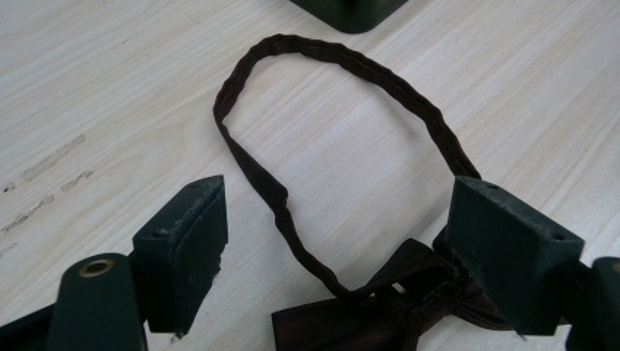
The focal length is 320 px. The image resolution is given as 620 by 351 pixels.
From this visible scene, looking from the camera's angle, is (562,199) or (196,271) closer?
(196,271)

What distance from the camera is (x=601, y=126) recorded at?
0.17 metres

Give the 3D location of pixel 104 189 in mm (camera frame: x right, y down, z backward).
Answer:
(-112, 7, -171)

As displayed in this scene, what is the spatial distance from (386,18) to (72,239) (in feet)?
0.74

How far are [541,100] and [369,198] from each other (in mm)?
114

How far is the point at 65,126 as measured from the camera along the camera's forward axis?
0.19m

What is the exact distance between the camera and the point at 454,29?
0.20 meters

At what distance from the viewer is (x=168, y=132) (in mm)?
184

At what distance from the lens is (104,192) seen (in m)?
0.17

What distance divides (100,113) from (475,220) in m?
0.21

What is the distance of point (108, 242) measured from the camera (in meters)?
0.16

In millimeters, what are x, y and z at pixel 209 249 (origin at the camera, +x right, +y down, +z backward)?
(-27, 20, -84)

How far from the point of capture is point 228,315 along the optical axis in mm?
140

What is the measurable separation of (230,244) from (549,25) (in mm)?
233

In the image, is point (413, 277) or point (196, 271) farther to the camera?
point (413, 277)

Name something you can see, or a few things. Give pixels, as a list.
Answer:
- brown bow tie (379, 313)

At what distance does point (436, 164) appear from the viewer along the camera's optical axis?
6.47 inches

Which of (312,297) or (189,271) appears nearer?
(189,271)
